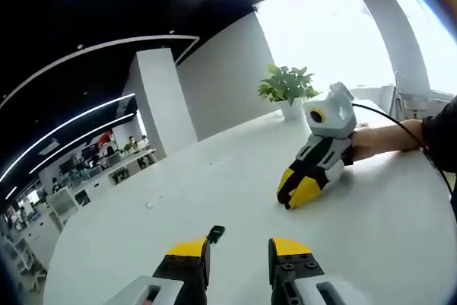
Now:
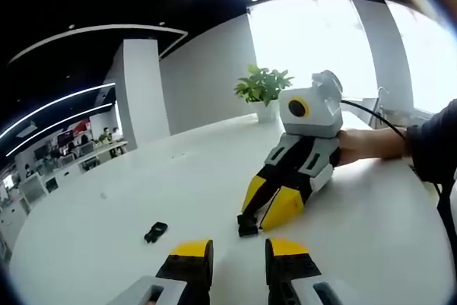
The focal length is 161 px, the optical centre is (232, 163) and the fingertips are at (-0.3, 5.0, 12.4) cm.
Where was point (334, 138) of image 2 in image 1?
[347, 138]
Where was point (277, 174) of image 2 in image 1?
[302, 167]
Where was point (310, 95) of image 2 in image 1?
[325, 106]
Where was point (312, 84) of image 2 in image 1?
[327, 96]
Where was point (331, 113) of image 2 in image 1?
[342, 119]
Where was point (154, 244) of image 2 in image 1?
[215, 244]
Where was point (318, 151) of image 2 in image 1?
[333, 149]
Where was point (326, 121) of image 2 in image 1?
[339, 125]
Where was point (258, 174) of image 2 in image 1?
[290, 167]
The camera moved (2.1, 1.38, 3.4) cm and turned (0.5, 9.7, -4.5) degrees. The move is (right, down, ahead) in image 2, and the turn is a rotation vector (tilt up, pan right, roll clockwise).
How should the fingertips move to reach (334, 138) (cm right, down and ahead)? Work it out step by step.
In image 1: (347, 138)
Lens distortion: too large to triangulate
Depth ≈ 17.0 cm
Right of the camera ≈ 12.8 cm
Down from the camera ≈ -3.2 cm
From the fingertips = (right, down, depth) − fingertips = (12.8, -3.2, 17.0) − (-0.3, 5.0, 12.4) = (13.1, -8.2, 4.6) cm
Would the fingertips close on that exact spot? no
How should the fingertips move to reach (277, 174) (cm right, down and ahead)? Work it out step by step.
In image 1: (302, 167)
Lens distortion: small
With the camera's turn undone = (302, 167) rotated by (-0.5, -9.7, 4.5) degrees = (271, 172)
Shift in x = 271 − 277 = -6 px, too small to triangulate
Depth ≈ 18.5 cm
Right of the camera ≈ 5.4 cm
Down from the camera ≈ 1.3 cm
From the fingertips = (right, down, depth) − fingertips = (5.4, 1.3, 18.5) − (-0.3, 5.0, 12.4) = (5.7, -3.7, 6.1) cm
Would the fingertips close on that exact spot? no
